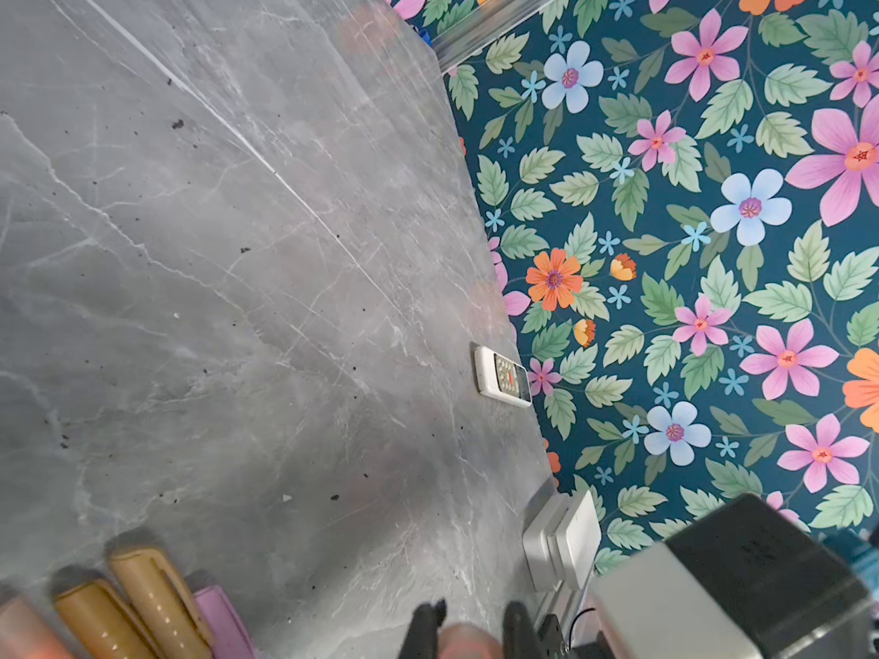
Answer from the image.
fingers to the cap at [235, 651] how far approx. 0.17 m
